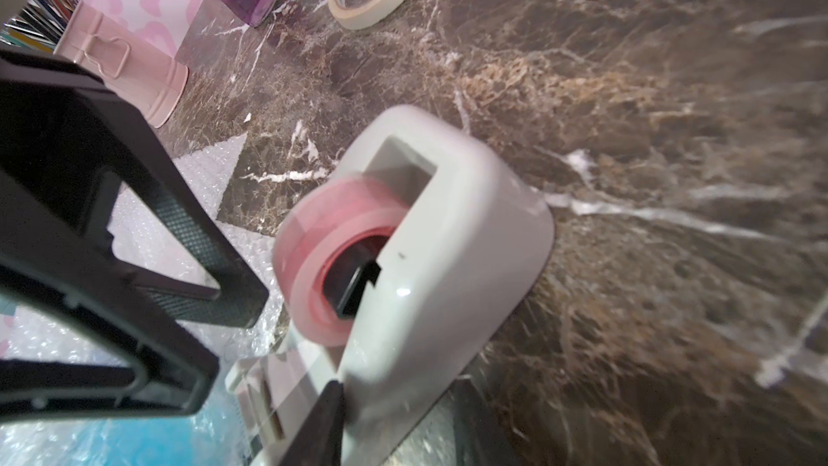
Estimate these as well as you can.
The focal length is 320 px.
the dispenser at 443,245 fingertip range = 5 cm
